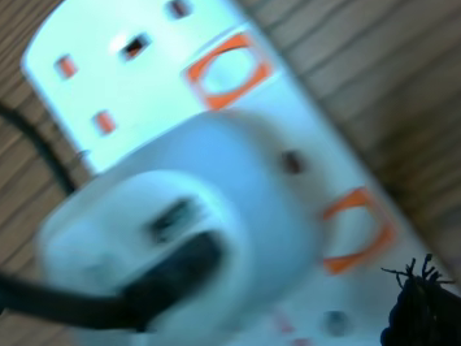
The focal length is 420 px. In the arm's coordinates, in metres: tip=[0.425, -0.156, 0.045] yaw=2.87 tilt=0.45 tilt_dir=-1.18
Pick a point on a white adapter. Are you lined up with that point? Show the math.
White adapter: pixel (172, 229)
Going straight down, the gripper lands at: (194, 297)
Offset right in the picture ≈ -0.004 m
Offset up in the picture ≈ 0.017 m
Picture right, in the arm's axes = (cos(yaw), sin(yaw)) = (cos(2.87), sin(2.87)) = (-0.963, 0.268)
Picture up, in the arm's axes = (-sin(yaw), cos(yaw)) = (-0.268, -0.963)
Move = offset right × picture right + offset up × picture up = -0.004 × (-0.963, 0.268) + 0.017 × (-0.268, -0.963) = (-0.001, -0.017) m
Goal = tip + move = (0.425, -0.156) + (-0.001, -0.017) = (0.424, -0.173) m
Distance to move = √((-0.001)² + (-0.017)²) = 0.017 m
Lined up (within 0.02 m)? 0.017 < 0.02, so yes
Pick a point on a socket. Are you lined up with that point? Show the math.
Socket: pixel (134, 27)
Going straight down, the gripper lands at: (194, 297)
Offset right in the picture ≈ -0.028 m
Offset up in the picture ≈ 0.066 m
Picture right, in the arm's axes = (cos(yaw), sin(yaw)) = (cos(2.87), sin(2.87)) = (-0.963, 0.268)
Picture up, in the arm's axes = (-sin(yaw), cos(yaw)) = (-0.268, -0.963)
Move = offset right × picture right + offset up × picture up = -0.028 × (-0.963, 0.268) + 0.066 × (-0.268, -0.963) = (0.009, -0.071) m
Goal = tip + move = (0.425, -0.156) + (0.009, -0.071) = (0.434, -0.227) m
Distance to move = √(0.009² + (-0.071)²) = 0.072 m
Lined up (within 0.02 m)? 0.072 ≥ 0.02, so no
